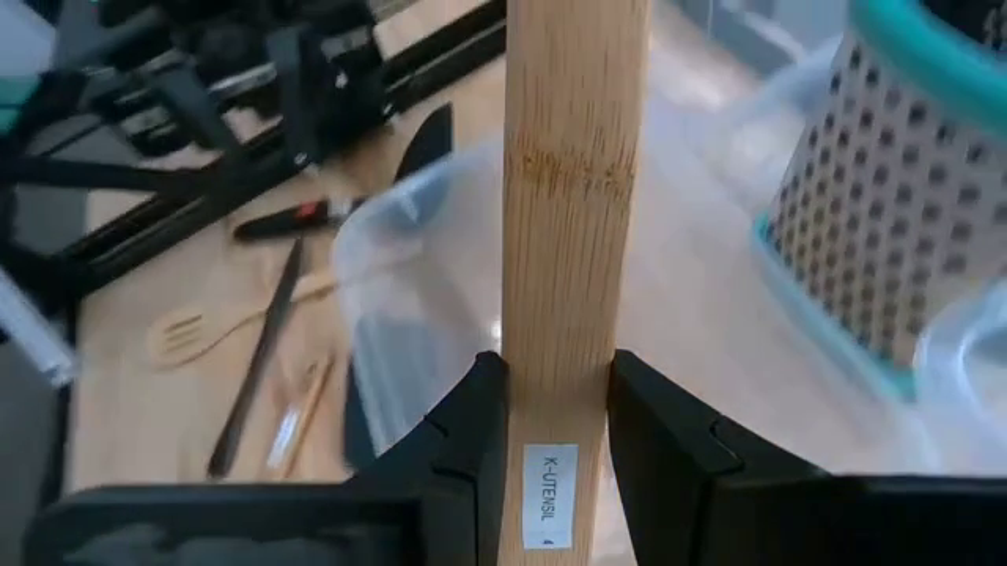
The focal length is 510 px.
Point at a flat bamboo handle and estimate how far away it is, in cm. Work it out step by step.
Position in the image: (573, 205)
Endpoints: (503, 281), (620, 284)
Apparent size = √((620 - 503)² + (284 - 281)²) = 117 px
Actual size ≈ 2.2 cm
Depth = focal length × actual size / apparent size = 510 × 2.2 / 117 = 9.6 cm
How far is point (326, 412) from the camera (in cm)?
41.7
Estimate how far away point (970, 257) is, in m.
0.206
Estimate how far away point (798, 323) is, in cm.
34.4
